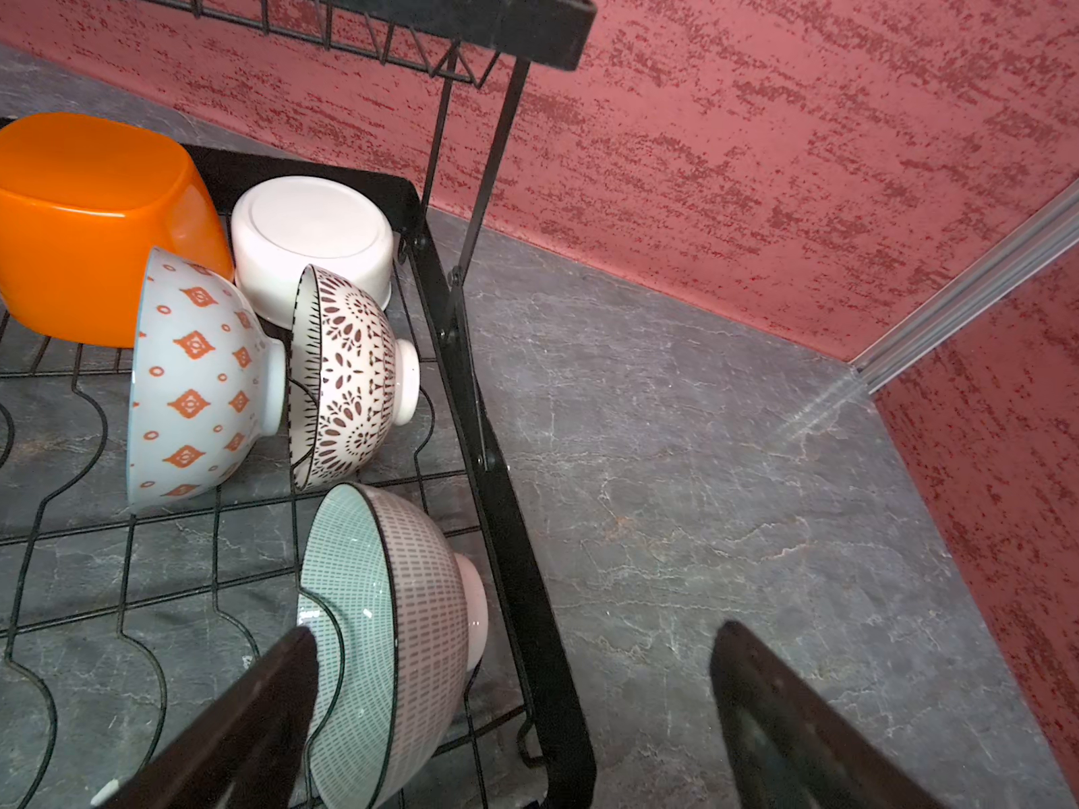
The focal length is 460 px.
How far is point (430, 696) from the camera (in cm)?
15.3
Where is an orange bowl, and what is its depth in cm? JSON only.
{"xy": [88, 189], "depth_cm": 22.7}
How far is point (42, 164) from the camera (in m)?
0.227
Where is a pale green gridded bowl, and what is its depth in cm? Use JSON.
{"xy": [402, 594], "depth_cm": 15.2}
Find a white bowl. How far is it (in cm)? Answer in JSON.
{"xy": [303, 220], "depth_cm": 30.3}
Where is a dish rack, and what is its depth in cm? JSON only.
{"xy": [42, 599], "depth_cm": 21.1}
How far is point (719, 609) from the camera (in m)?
0.323
